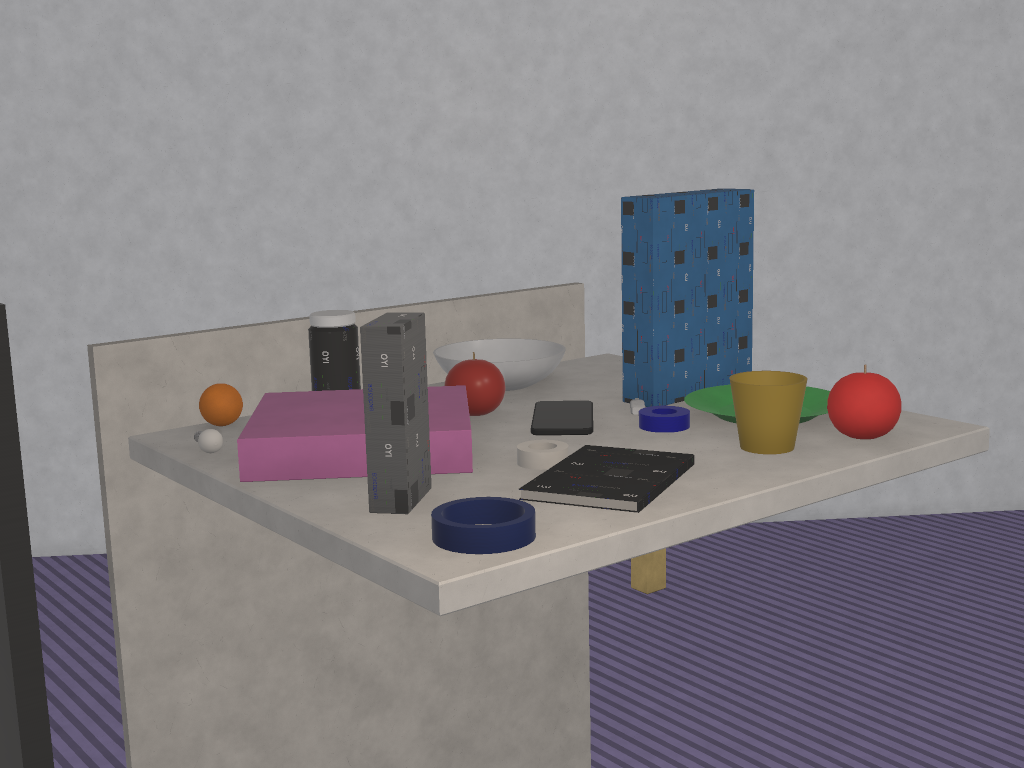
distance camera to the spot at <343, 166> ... 375 cm
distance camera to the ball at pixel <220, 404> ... 161 cm
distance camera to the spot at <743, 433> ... 145 cm
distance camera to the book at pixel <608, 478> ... 132 cm
